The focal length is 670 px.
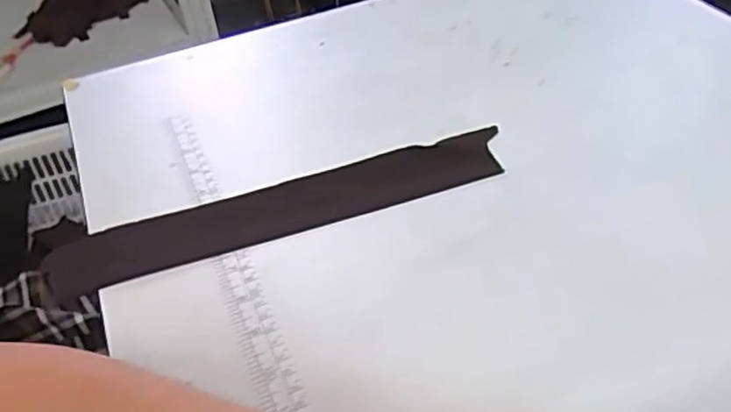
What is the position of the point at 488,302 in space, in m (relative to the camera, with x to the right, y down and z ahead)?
(0.066, 0.052, 0.360)

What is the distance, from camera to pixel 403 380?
33.2cm

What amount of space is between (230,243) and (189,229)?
0.114 ft

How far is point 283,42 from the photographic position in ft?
1.886

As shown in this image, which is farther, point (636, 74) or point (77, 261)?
point (636, 74)

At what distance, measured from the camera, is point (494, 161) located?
442 millimetres

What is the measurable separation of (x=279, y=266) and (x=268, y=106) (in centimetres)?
17.0

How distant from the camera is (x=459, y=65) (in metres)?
0.533

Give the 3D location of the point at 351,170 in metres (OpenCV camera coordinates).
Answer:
(-0.009, -0.024, 0.449)

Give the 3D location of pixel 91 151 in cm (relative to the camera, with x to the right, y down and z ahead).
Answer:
(-21.4, -4.3, 52.2)

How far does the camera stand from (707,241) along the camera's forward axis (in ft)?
1.259

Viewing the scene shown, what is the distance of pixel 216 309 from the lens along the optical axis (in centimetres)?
36.8

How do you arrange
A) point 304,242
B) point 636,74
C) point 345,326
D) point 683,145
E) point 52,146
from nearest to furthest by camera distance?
point 345,326 < point 304,242 < point 683,145 < point 636,74 < point 52,146

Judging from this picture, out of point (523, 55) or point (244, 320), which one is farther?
point (523, 55)

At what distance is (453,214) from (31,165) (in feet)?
1.694

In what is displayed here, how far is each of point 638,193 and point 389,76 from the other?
0.213 m

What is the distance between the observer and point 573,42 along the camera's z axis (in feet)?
1.798

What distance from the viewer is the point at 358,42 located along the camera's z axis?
570mm

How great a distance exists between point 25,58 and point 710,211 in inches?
67.11

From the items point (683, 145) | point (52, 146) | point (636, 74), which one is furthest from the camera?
point (52, 146)

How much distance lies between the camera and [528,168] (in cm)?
44.1

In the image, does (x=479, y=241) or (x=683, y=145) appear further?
(x=683, y=145)

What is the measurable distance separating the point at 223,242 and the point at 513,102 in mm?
240
